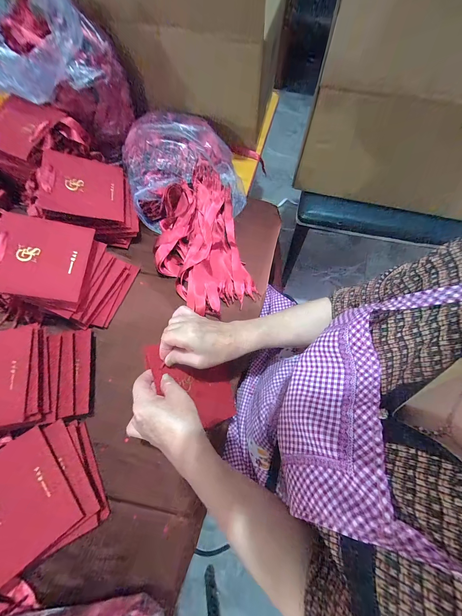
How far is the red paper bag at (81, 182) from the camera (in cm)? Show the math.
Edge pixels: (38, 179), (124, 196)
Actual size ≈ 17.8 cm
Size in pixels = √((124 − 38)² + (196 − 179)²) = 88 px
Focal length ≈ 230 px
Distance from the camera = focal length × actual size / size in pixels = 230 × 17.8 / 88 = 46.5 cm
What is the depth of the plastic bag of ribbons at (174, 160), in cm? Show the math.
Edge pixels: (131, 127), (160, 232)
Actual size ≈ 26.6 cm
Size in pixels = √((160 − 131)² + (232 − 127)²) = 109 px
Distance from the camera = focal length × actual size / size in pixels = 230 × 26.6 / 109 = 56.1 cm
